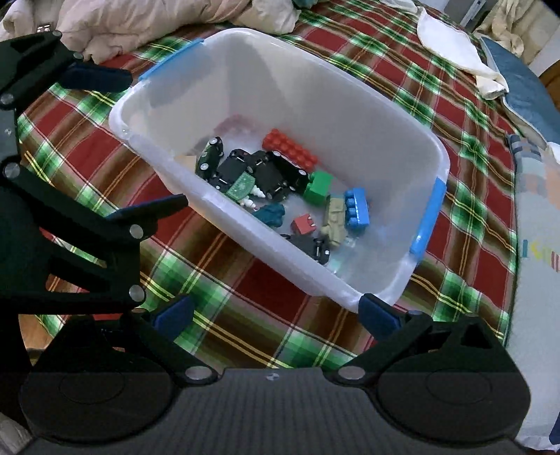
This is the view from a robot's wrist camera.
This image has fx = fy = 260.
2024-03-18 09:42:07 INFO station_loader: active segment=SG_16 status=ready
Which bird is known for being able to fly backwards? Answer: The hummingbird.
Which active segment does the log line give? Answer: SG_16
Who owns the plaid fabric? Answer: Can't tell from the photo.
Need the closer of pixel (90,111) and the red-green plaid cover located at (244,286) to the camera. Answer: That would be the red-green plaid cover located at (244,286).
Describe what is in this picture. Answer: A white plastic bin holding a few colorful toy building pieces sits on a plaid cloth, with black gripper parts in the foreground.
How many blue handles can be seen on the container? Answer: Two blue handles can be seen.
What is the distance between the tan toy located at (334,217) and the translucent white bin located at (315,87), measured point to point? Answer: Straight line: 0.142 meters.
